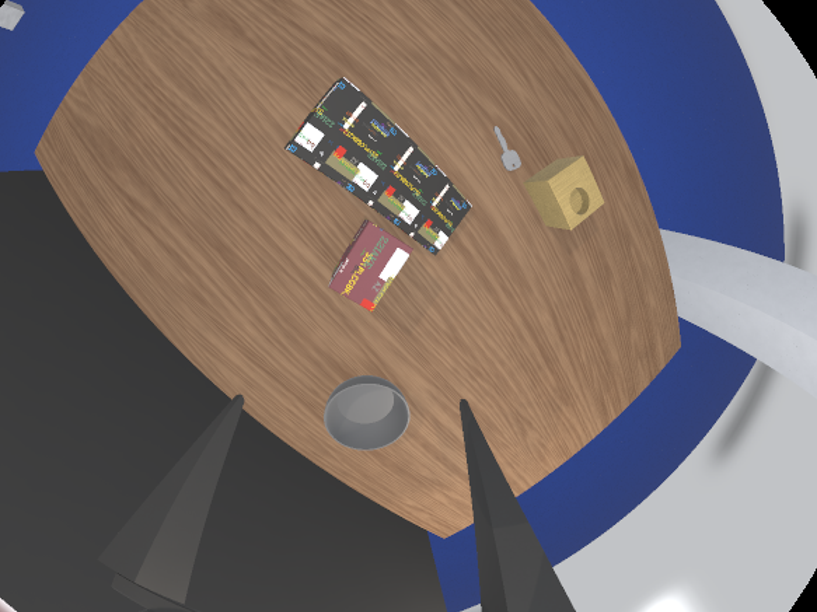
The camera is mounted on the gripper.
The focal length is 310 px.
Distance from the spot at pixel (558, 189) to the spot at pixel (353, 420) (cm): 38 centimetres
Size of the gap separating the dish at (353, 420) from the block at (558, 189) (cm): 27 centimetres
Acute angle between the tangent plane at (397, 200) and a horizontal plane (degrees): 31 degrees
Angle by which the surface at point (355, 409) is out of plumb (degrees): 90 degrees
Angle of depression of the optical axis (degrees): 70 degrees
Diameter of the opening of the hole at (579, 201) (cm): 3 centimetres
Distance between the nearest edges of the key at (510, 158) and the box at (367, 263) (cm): 15 centimetres
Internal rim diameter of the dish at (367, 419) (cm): 10 centimetres
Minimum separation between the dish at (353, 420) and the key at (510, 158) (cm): 28 centimetres
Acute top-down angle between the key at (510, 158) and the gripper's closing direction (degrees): 64 degrees
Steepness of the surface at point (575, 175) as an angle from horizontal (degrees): 0 degrees
